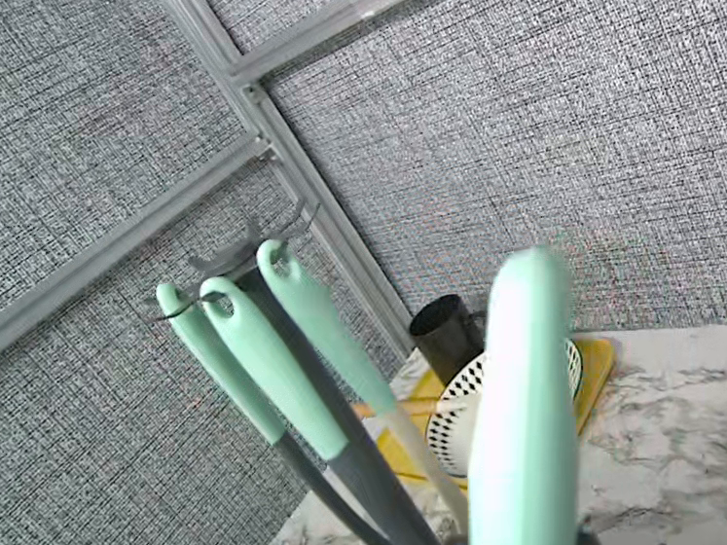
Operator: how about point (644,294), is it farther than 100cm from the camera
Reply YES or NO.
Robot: NO
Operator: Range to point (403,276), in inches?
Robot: approximately 42.3in
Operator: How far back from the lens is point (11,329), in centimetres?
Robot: approximately 84.0cm
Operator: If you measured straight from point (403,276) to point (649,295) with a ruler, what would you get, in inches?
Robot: approximately 16.9in
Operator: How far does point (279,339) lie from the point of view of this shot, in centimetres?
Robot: approximately 33.5cm
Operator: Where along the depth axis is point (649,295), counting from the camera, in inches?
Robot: approximately 29.3in
